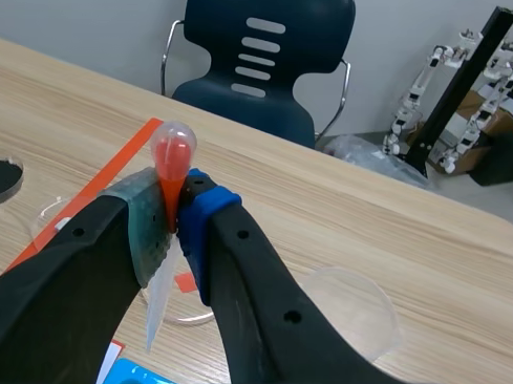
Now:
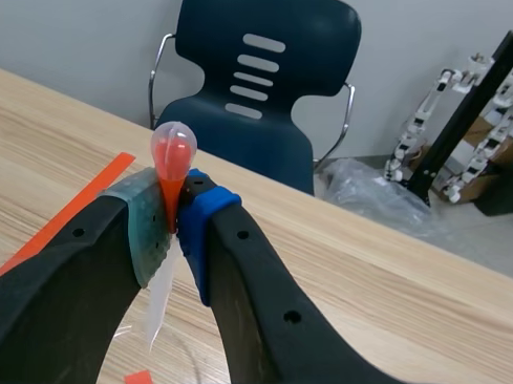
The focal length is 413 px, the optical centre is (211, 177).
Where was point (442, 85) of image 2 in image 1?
[434, 61]
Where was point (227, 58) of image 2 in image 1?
[231, 41]
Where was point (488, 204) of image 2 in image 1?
[482, 174]
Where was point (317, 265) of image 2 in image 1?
[319, 202]
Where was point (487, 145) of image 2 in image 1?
[479, 117]
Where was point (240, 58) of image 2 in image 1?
[244, 40]
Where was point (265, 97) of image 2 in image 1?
[268, 76]
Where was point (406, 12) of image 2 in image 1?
out of view
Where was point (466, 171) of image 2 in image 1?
[460, 143]
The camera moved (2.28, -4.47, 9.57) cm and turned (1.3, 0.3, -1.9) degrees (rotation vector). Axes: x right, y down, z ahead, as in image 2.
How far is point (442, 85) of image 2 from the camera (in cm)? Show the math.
In image 1: (434, 61)
Lens distortion: small
Corrected for the turn = (434, 61) rotated by (-1.3, -0.3, 1.9) degrees = (433, 79)
Disparity in x = 433 - 442 = -9 px, too small to triangulate
Depth: about 143.0 cm
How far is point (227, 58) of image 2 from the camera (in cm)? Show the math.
In image 1: (231, 41)
Lens distortion: small
Corrected for the turn = (231, 41) rotated by (-1.3, -0.3, 1.9) degrees = (233, 52)
Disparity in x = 233 - 227 = 6 px, too small to triangulate
Depth: about 106.0 cm
